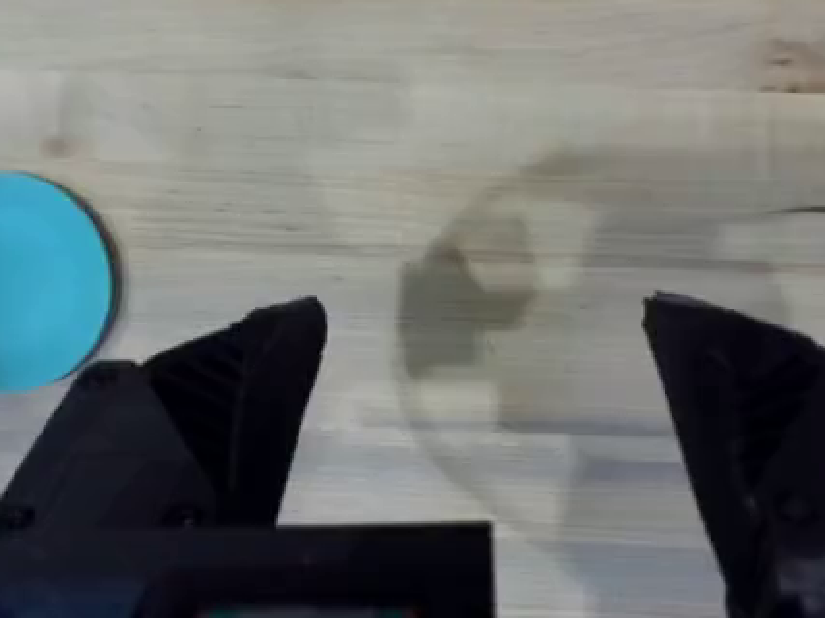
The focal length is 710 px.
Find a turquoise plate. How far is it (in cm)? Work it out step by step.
Location: (10, 280)
Edges: (5, 172), (5, 391)
Size in the image = 391 - 172 = 219 px
Physical size ≈ 11.5 cm
Depth = focal length × physical size / size in the image = 710 × 11.5 / 219 = 37.3 cm
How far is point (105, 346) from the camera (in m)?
0.376
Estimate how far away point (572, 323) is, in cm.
36.5
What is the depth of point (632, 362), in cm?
36.5
